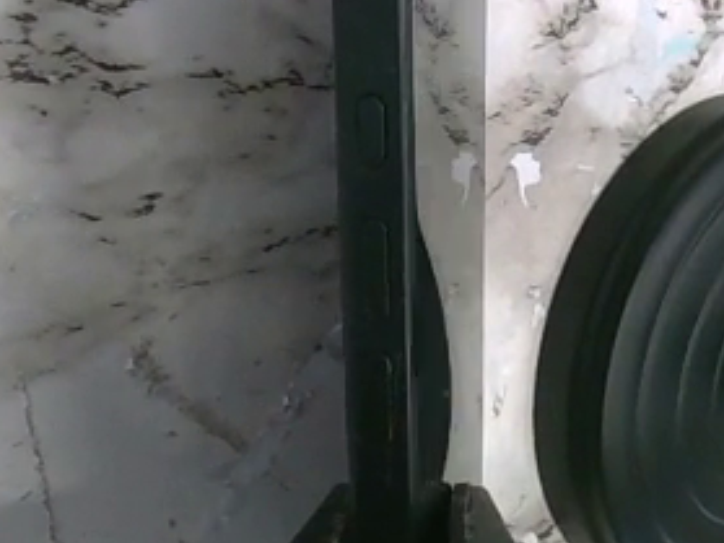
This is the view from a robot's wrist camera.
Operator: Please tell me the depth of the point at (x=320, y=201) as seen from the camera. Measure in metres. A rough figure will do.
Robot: Approximately 0.16 m.
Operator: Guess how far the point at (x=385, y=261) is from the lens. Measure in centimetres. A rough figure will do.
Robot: Approximately 11 cm.
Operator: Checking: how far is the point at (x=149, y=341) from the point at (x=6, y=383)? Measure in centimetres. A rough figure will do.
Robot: Approximately 2 cm.
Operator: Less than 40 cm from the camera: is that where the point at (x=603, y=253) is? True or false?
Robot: True.
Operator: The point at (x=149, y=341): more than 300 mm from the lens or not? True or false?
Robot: False.
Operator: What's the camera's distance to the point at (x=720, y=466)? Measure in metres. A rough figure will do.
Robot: Approximately 0.21 m.
